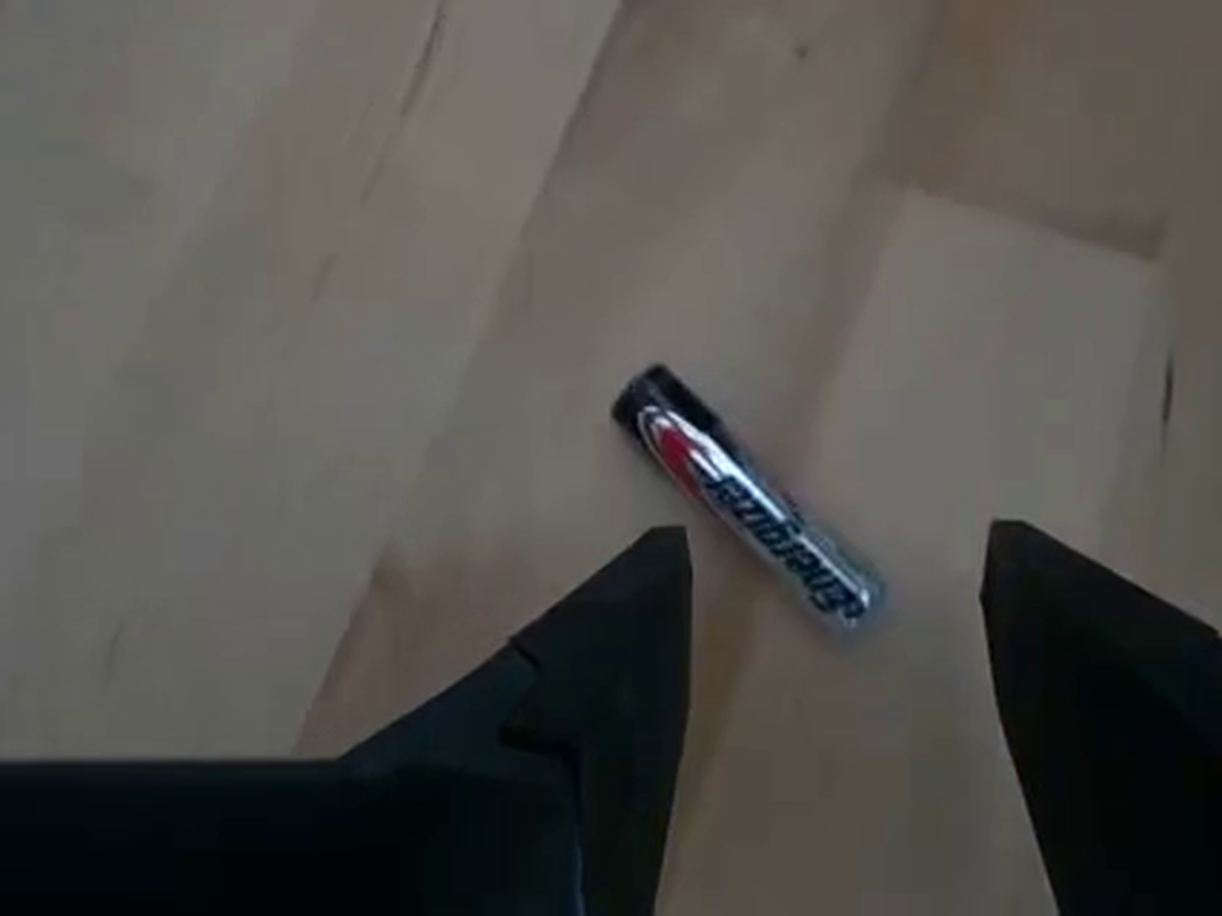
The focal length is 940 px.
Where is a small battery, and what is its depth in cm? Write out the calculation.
Position in the image: (662, 416)
Edge pixels: (630, 382), (867, 619)
Apparent size = √((867 − 630)² + (619 − 382)²) = 335 px
Actual size ≈ 4.4 cm
Distance from the camera = focal length × actual size ÷ apparent size = 940 × 4.4 ÷ 335 = 12.3 cm
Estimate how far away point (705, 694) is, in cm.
12.4
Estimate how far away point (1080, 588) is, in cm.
8.6
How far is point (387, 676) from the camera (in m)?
0.123
